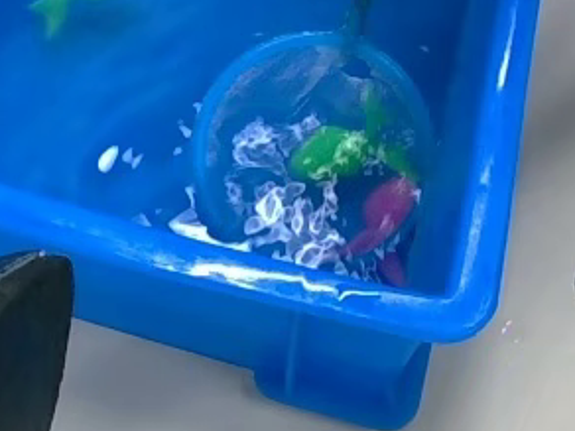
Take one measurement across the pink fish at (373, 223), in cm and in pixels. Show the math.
Physical size ≈ 2.9 cm
Opposite edges: (348, 254), (409, 182)
Apparent size = √((409 - 348)² + (254 - 182)²) = 94 px
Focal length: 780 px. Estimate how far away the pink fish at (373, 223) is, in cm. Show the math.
Depth = focal length × physical size / apparent size = 780 × 2.9 / 94 = 24.1 cm
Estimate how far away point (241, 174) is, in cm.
23.4
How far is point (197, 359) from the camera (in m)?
0.227
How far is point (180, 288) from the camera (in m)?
0.184
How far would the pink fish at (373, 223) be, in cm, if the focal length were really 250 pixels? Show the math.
Depth = focal length × physical size / apparent size = 250 × 2.9 / 94 = 7.7 cm
